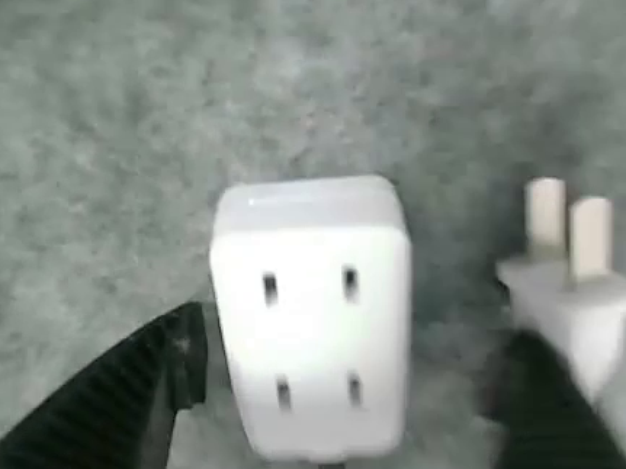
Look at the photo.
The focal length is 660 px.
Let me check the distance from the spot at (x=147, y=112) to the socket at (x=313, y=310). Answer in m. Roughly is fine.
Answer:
0.05
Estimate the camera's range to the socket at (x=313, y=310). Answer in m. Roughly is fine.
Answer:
0.11
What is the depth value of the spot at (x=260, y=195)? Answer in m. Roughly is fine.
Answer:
0.11
